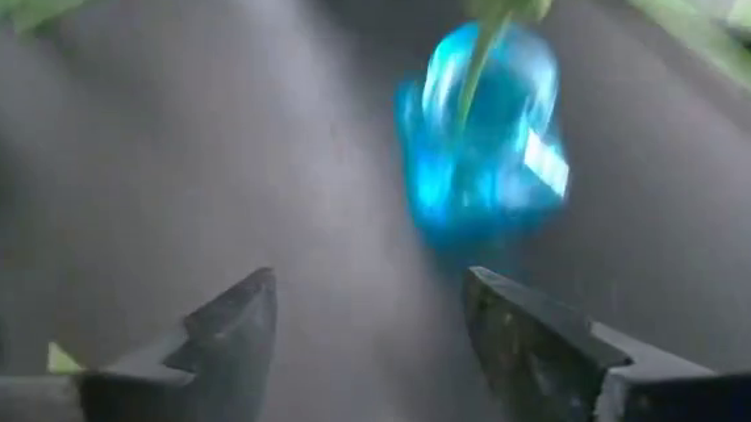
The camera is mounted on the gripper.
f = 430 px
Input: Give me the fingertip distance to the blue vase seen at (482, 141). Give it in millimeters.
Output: 82 mm
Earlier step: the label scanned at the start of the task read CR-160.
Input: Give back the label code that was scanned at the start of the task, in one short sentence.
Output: The scanned label code was CR-160.
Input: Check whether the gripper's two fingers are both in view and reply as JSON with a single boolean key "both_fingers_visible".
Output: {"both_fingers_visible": true}
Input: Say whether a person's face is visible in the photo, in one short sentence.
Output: No, there is no person's face visible in the photo.
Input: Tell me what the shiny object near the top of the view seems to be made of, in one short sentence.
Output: It seems to be made of glass or clear plastic.
